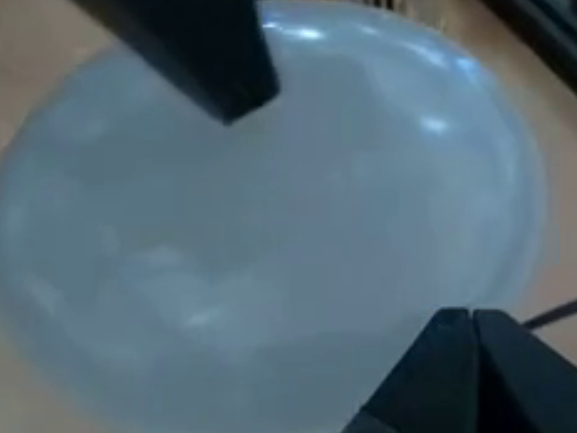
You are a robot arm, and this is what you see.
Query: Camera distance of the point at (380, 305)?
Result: 136mm
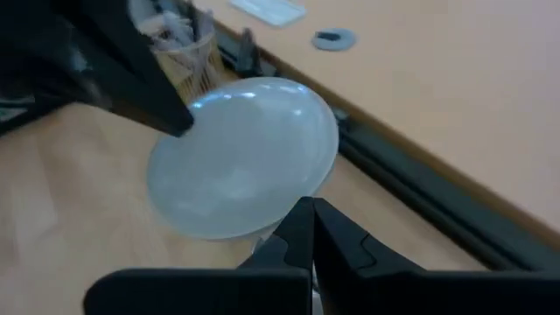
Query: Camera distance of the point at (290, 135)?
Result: 139mm
